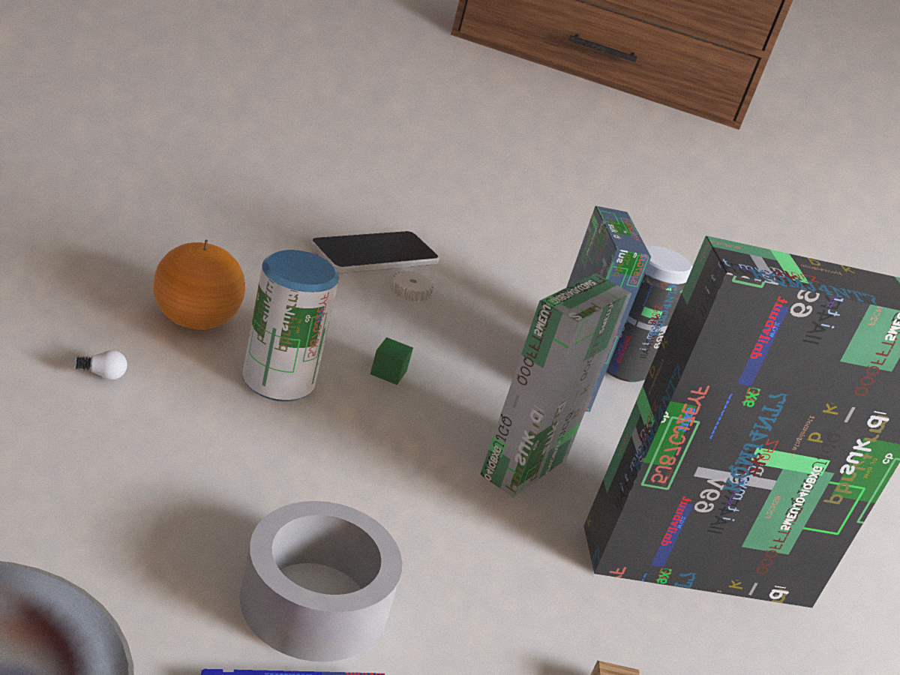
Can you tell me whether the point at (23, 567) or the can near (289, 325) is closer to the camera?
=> point at (23, 567)
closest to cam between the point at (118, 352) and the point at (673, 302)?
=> point at (118, 352)
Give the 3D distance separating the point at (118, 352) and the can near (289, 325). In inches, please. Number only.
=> 5.9
